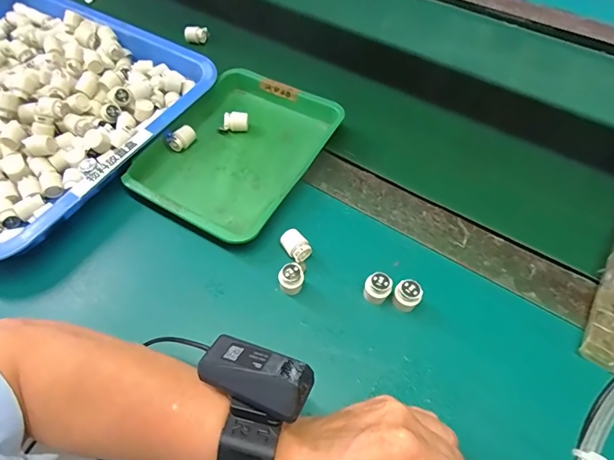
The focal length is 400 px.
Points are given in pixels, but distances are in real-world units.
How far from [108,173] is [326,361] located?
27.4cm

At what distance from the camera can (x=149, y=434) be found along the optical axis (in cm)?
23.6

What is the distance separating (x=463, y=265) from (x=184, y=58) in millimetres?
396

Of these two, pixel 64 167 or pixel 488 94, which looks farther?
pixel 488 94

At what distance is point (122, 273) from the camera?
0.36 m

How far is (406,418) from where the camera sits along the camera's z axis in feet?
0.77

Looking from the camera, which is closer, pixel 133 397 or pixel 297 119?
pixel 133 397

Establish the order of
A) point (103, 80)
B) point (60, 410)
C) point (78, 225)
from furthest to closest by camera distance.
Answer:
1. point (103, 80)
2. point (78, 225)
3. point (60, 410)

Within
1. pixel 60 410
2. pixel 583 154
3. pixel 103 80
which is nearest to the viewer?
pixel 60 410

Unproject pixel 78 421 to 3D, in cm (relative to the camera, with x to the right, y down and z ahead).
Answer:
(-14.3, 12.0, 23.4)

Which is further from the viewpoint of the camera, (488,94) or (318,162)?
(488,94)

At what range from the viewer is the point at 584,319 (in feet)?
1.16

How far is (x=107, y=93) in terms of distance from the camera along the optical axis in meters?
0.45

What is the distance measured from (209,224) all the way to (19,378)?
0.19 m

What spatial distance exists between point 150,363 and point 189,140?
0.865 feet

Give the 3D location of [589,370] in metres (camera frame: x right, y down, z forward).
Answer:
(0.220, 0.111, 0.333)

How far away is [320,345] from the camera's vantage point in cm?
33.0

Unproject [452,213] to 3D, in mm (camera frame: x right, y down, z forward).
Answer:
(146, -17, 417)

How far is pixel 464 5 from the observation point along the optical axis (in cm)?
64.9

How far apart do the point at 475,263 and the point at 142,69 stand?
45.0cm

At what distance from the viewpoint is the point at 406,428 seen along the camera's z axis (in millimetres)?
227

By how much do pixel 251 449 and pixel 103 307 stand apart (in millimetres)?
196

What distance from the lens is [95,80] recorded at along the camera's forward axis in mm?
448
